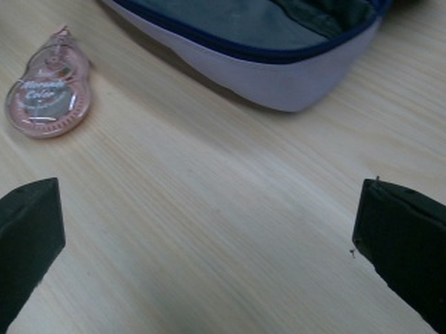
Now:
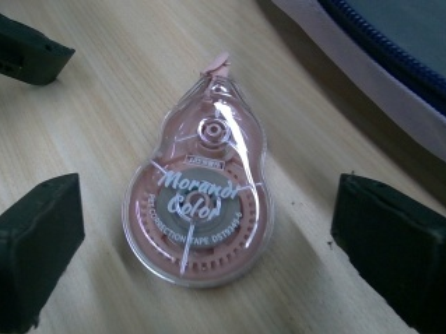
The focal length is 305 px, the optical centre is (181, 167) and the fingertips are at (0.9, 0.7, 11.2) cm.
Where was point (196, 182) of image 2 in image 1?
[42, 82]
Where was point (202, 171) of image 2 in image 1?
[47, 79]
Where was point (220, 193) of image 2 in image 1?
[55, 85]
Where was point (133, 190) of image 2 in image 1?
[8, 94]
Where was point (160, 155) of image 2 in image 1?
[24, 77]
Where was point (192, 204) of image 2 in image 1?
[39, 92]
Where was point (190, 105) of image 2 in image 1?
[42, 51]
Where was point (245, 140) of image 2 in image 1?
[74, 63]
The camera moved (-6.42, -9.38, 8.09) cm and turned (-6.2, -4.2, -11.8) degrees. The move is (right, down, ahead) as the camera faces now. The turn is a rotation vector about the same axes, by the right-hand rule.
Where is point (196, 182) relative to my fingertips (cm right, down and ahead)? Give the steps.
In image 1: (42, 82)
Lens distortion: small
Without the rotation = (42, 82) rotated by (6.2, 4.2, 11.8) degrees = (87, 23)
Parallax in y = 23 - 182 = -159 px
Pixels from centre = 23 - 167 = -144 px
Depth = (focal length * move down - pixels from centre * move ahead) / parallax = (305 * (-9.38) - (-144) * 8.09) / (-159) = (-2860.9 - (-1164.96)) / (-159) = -1695.94 / (-159) = 10.7 cm
Right of the camera = (x - centre x) * depth / focal length = (196 - 181) * 10.7 / 305 = 0.5 cm
Down from the camera = (y - centre y) * depth / focal length = (182 - 167) * 10.7 / 305 = 0.5 cm
From the fingertips = (right, down, depth) - fingertips = (0.5, 0.5, 10.7) - (0.9, 0.7, 11.2) = (-0.4, -0.2, -0.5) cm
Is that point where the fingertips would close? yes
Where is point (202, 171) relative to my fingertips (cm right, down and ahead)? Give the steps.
In image 1: (47, 79)
Lens distortion: small
Without the rotation = (47, 79) rotated by (6.2, 4.2, 11.8) degrees = (92, 21)
Parallax in y = 21 - 171 = -150 px
Pixels from centre = 21 - 167 = -146 px
Depth = (focal length * move down - pixels from centre * move ahead) / parallax = (305 * (-9.38) - (-146) * 8.09) / (-150) = (-2860.9 - (-1181.14)) / (-150) = -1679.76 / (-150) = 11.2 cm
Right of the camera = (x - centre x) * depth / focal length = (202 - 181) * 11.2 / 305 = 0.8 cm
Down from the camera = (y - centre y) * depth / focal length = (171 - 167) * 11.2 / 305 = 0.1 cm
From the fingertips = (right, down, depth) - fingertips = (0.8, 0.1, 11.2) - (0.9, 0.7, 11.2) = (-0.1, -0.6, 0.0) cm
Is that point where the fingertips would close? yes
